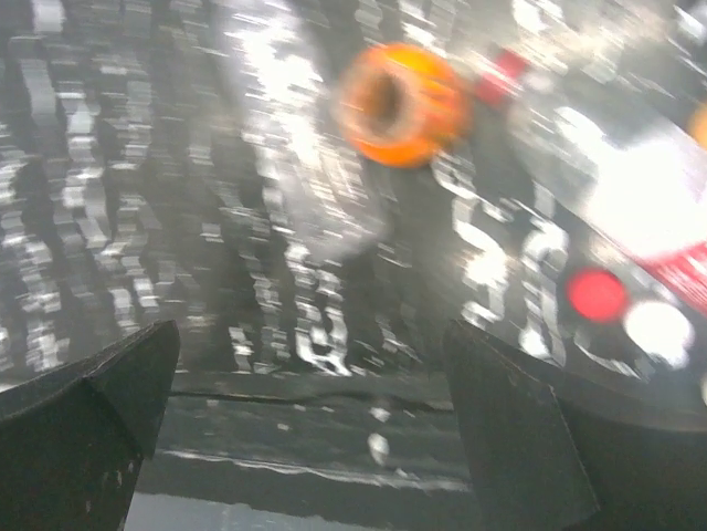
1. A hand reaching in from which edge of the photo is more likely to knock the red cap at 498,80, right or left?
right
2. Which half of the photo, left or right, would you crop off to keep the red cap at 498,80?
left
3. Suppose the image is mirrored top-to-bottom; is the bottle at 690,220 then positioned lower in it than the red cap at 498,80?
no
